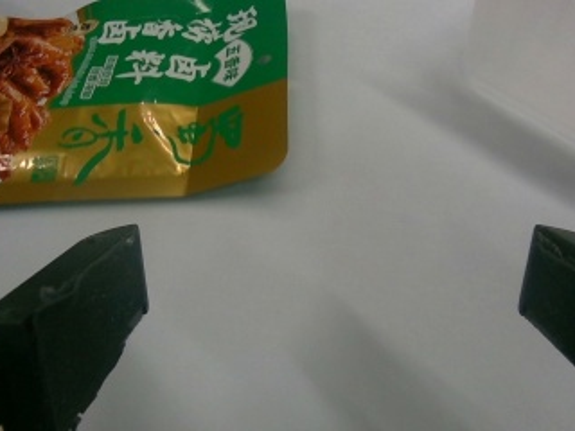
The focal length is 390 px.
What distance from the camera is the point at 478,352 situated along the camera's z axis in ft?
0.463

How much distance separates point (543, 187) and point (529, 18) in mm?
76

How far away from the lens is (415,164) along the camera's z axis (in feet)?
0.629

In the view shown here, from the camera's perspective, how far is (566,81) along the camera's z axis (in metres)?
0.173

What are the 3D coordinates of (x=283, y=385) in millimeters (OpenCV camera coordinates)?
(-1, 61, 141)

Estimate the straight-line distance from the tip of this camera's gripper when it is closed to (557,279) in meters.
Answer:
0.056

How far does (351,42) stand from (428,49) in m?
0.049

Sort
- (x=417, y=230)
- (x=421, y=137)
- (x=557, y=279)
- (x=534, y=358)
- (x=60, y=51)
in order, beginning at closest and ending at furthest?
(x=557, y=279) → (x=534, y=358) → (x=417, y=230) → (x=421, y=137) → (x=60, y=51)

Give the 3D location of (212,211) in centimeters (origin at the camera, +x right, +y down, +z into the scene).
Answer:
(-3.5, -0.2, 18.5)

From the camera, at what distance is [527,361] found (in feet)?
0.453

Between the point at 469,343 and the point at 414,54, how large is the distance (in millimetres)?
178

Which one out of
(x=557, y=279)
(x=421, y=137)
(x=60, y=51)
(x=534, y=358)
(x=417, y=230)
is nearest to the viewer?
(x=557, y=279)

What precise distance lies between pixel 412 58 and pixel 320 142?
0.301 feet

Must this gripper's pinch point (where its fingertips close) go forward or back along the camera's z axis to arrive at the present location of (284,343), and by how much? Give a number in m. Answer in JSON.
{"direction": "forward", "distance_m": 0.037}

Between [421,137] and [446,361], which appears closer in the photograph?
[446,361]

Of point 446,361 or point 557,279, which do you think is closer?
point 557,279

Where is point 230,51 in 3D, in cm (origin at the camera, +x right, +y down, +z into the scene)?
(-3.3, -9.6, 22.8)

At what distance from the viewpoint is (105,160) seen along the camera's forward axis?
197mm

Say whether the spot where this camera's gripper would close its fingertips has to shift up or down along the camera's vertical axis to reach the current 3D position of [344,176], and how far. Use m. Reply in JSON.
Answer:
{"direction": "up", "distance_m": 0.025}

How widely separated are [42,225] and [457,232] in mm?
192

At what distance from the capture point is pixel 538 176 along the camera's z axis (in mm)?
182

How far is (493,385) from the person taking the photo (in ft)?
0.443

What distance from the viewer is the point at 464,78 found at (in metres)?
0.224

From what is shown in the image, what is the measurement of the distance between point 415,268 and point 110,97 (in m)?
0.180

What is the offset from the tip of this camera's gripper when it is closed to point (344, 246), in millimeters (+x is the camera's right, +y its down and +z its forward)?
(13, 7, 57)

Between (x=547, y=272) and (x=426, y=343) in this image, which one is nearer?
(x=547, y=272)

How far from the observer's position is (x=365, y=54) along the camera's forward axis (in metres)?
0.244
